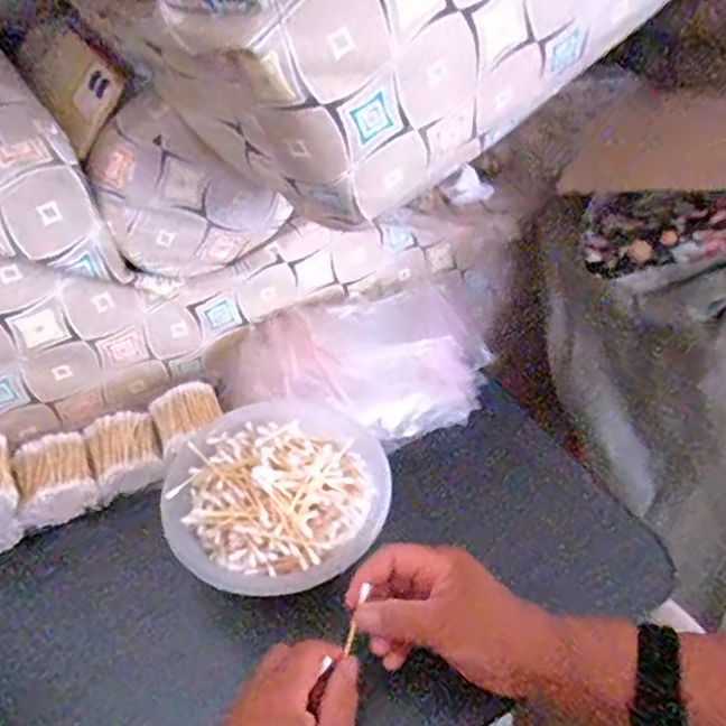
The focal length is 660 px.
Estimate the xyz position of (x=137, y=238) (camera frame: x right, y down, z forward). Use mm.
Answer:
(-184, -102, 537)

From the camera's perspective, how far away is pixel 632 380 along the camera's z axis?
0.717 metres

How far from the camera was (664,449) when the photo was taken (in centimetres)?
72.7

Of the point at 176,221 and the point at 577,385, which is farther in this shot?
the point at 577,385

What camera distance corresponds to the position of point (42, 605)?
0.600m

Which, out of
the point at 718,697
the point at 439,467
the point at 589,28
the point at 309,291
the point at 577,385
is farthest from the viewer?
the point at 577,385

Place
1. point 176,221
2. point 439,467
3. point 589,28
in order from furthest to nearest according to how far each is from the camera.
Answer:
point 439,467, point 176,221, point 589,28

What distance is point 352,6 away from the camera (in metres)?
0.370

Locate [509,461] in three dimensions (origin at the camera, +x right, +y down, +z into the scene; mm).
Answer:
(134, 90, 605)

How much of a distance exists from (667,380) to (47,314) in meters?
0.597

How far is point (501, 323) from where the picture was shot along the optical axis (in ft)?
2.659

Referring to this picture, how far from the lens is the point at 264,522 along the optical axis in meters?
0.470

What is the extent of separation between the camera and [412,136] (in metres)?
0.444

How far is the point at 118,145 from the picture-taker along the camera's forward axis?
49.8 cm

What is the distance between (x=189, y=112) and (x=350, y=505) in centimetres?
31.7

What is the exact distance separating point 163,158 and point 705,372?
0.543 metres

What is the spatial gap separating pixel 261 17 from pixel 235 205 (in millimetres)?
227

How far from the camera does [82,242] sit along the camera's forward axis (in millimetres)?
496

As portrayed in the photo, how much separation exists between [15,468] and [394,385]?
0.336 metres

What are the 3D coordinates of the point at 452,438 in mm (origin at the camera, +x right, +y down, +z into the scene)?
(82, 70, 610)

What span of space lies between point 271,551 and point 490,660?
16.1cm

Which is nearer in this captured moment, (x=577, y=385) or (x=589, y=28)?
(x=589, y=28)

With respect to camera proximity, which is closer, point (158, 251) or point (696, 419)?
point (158, 251)
